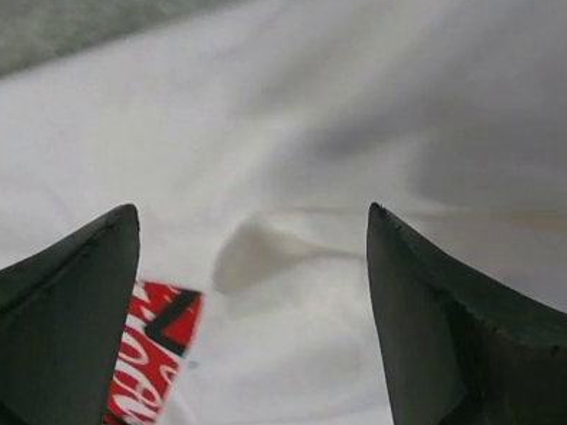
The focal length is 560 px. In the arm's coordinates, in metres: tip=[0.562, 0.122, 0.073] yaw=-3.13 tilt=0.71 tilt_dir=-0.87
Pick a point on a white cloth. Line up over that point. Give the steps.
White cloth: at (506, 83)
Going straight down, the gripper lands at: (325, 161)
Offset right in the picture ≈ 0.052 m
Offset up in the picture ≈ 0.031 m
Picture right, in the arm's axes = (cos(yaw), sin(yaw)) = (cos(-3.13), sin(-3.13)) = (-1.000, -0.012)
Picture up, in the arm's axes = (-sin(yaw), cos(yaw)) = (0.012, -1.000)
Move = offset right * picture right + offset up * picture up = 0.052 * (-1.000, -0.012) + 0.031 * (0.012, -1.000) = (-0.052, -0.032) m
Target = tip + move = (0.562, 0.122) + (-0.052, -0.032) = (0.510, 0.090) m
Distance to move = sqrt((-0.052)^2 + (-0.032)^2) = 0.061 m
Lined up to begin with (within 0.02 m)? 0.061 >= 0.02, so no
